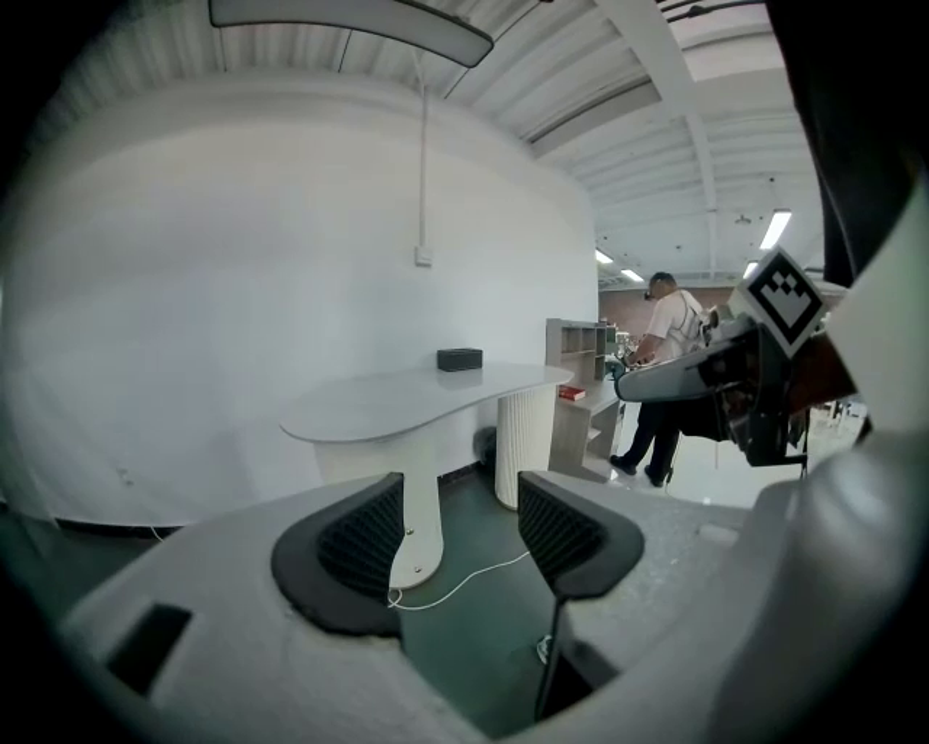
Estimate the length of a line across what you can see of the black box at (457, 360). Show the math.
Physical size: about 22.7 cm
Opposite edges: (437, 360), (481, 360)
Size in pixels = 481 - 437 = 44 px
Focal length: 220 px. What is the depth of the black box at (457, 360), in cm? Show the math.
Distance = focal length * physical size / size in pixels = 220 * 22.7 / 44 = 113.5 cm
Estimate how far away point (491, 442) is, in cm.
128.1
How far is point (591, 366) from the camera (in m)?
1.961
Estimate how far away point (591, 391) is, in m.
1.758
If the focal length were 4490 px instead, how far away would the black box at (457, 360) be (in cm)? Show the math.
Distance = focal length * physical size / size in pixels = 4490 * 22.7 / 44 = 2316.4 cm
